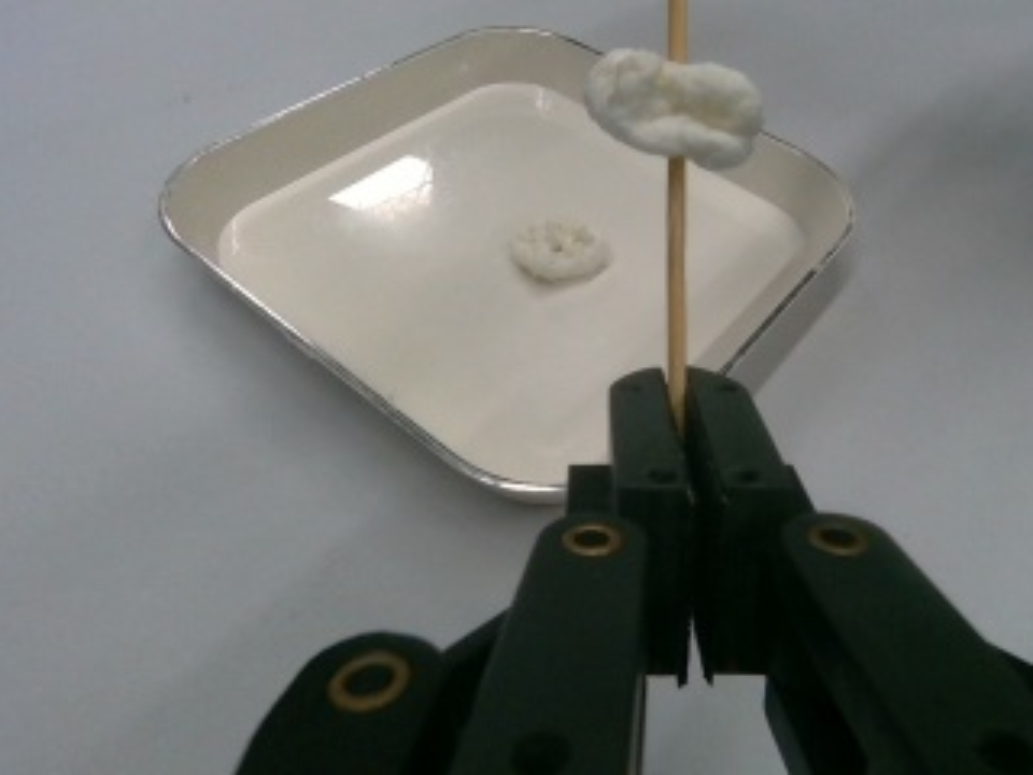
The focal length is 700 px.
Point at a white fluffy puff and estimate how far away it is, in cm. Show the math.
Position in the image: (676, 108)
Edges: (661, 152), (683, 65)
Size in the image = sqrt((683 - 661)**2 + (152 - 65)**2) = 90 px
True size ~ 1.4 cm
Distance from the camera = focal length * true size / size in the image = 700 * 1.4 / 90 = 10.9 cm
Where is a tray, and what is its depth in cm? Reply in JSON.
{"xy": [353, 211], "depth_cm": 20.7}
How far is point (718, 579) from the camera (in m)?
0.072
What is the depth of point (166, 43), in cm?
25.5
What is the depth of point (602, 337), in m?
0.186
